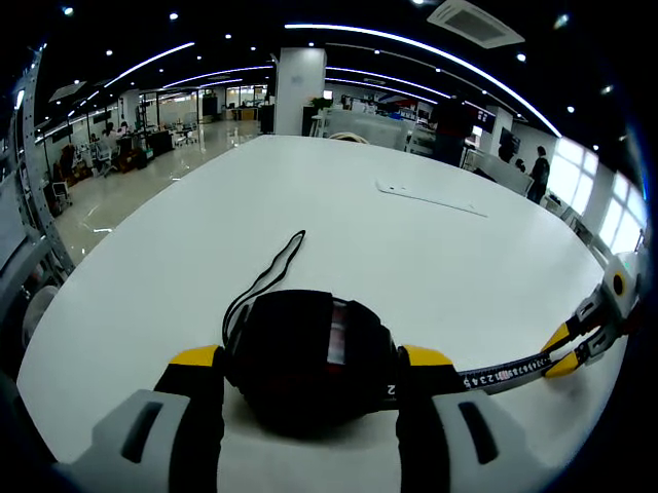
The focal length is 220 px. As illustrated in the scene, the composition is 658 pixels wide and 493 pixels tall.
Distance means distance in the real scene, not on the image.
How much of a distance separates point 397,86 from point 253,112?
13.380 feet

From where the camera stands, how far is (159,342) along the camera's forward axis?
0.422ft

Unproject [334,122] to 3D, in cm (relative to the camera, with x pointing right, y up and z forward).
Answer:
(8.2, 69.3, 105.7)

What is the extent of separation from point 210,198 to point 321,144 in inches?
22.14

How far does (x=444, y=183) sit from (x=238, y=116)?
6.396 meters

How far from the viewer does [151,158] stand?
3.172 metres

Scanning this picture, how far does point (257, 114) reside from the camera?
16.419ft

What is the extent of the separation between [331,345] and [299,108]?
5.208 meters

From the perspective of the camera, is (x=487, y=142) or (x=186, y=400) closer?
(x=186, y=400)

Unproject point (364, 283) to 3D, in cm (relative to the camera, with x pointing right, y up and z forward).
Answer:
(4.4, -3.7, 20.9)

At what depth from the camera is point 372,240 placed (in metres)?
0.269

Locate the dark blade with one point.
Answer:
(504, 373)

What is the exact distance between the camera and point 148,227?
24.8cm

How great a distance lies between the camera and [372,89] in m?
4.604

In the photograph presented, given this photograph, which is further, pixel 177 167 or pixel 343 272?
pixel 177 167

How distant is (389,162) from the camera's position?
639 mm

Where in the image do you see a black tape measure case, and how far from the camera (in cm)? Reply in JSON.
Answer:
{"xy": [309, 354], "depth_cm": 6.6}

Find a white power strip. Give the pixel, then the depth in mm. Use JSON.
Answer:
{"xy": [431, 198], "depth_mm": 423}

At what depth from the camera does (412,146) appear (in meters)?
2.605

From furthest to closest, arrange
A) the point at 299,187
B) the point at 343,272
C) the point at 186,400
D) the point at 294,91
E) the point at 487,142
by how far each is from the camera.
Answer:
the point at 294,91, the point at 487,142, the point at 299,187, the point at 343,272, the point at 186,400
